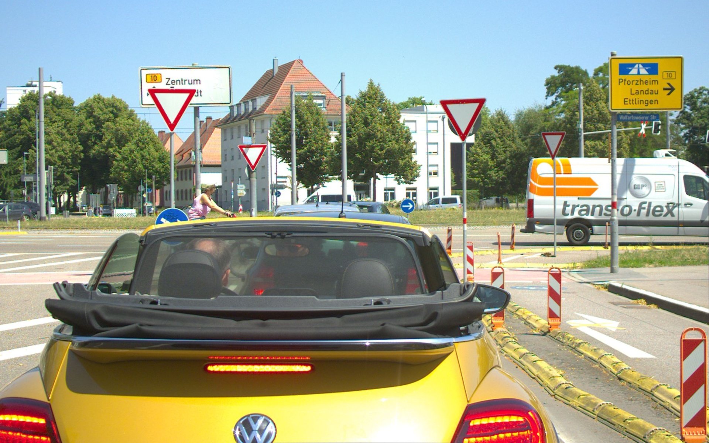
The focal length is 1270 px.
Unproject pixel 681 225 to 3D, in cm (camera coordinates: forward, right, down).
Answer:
(3738, 974, 24)

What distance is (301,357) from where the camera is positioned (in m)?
3.62

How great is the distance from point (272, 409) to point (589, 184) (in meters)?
35.3

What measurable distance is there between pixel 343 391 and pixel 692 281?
65.9ft

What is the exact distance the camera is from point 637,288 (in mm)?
20774

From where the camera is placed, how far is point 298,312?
183 inches

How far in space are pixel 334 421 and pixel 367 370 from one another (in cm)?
18

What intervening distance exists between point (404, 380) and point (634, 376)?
766 centimetres

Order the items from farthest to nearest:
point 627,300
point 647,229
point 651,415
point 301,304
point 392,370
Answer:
point 647,229
point 627,300
point 651,415
point 301,304
point 392,370

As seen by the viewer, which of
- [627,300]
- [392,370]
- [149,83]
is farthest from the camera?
[149,83]

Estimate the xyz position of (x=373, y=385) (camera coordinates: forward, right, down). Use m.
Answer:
(3.50, 0.06, 0.46)

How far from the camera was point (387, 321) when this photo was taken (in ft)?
12.5

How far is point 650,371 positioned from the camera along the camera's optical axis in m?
11.6

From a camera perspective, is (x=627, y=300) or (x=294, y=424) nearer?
(x=294, y=424)

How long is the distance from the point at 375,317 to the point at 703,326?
498 inches

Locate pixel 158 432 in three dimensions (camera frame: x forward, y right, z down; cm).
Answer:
(337, -52, 57)

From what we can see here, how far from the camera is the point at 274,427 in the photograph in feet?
11.1

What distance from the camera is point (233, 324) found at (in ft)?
12.5

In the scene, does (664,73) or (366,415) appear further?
(664,73)

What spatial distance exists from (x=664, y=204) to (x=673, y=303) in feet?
64.8

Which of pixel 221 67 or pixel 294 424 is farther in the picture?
pixel 221 67

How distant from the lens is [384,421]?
3.42m

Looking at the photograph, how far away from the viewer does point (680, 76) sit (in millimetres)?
25555
